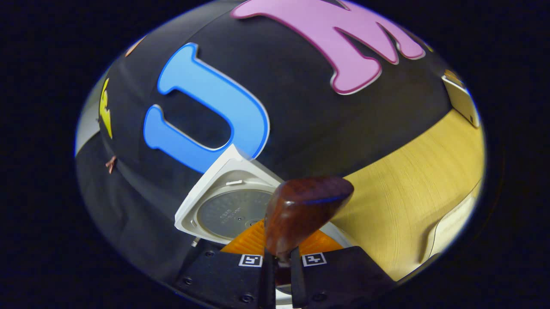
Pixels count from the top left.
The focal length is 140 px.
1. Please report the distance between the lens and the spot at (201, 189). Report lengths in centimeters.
It's about 16.8cm away.
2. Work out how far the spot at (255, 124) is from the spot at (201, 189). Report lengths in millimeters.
Around 160mm.
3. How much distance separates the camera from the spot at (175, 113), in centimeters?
21.1cm from the camera.
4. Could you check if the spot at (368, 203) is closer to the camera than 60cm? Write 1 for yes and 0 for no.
1
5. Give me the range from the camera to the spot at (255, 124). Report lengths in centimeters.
It's roughly 25.0cm from the lens.
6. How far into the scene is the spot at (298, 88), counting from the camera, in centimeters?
About 20.0cm.
